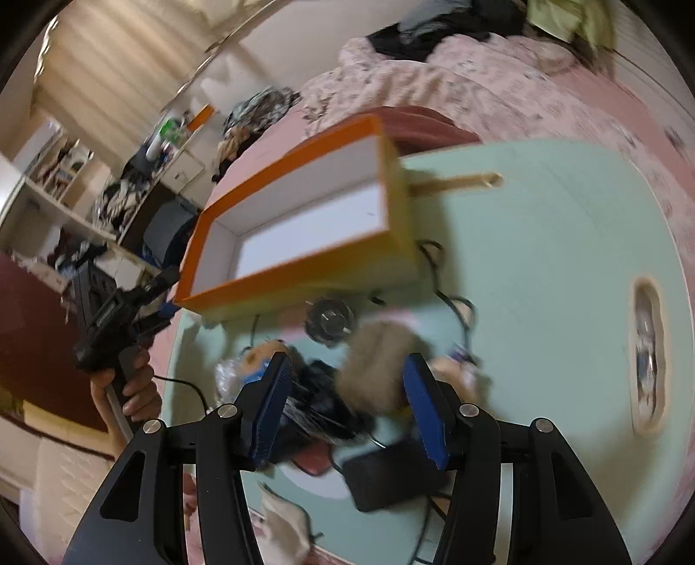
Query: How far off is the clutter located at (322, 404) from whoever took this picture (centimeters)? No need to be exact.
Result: Depth: 16 cm.
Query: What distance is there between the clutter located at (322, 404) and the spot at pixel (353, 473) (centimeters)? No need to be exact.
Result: Around 5 cm, point to point.
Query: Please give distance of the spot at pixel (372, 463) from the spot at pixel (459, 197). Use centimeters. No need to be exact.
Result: Just about 20 cm.
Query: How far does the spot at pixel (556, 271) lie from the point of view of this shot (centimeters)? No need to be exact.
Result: Depth: 14 cm.
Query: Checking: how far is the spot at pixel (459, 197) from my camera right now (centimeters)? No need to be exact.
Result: Estimated at 20 cm.
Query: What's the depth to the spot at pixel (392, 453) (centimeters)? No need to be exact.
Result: About 13 cm from the camera.
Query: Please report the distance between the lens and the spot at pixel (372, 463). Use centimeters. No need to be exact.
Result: It's about 13 cm away.
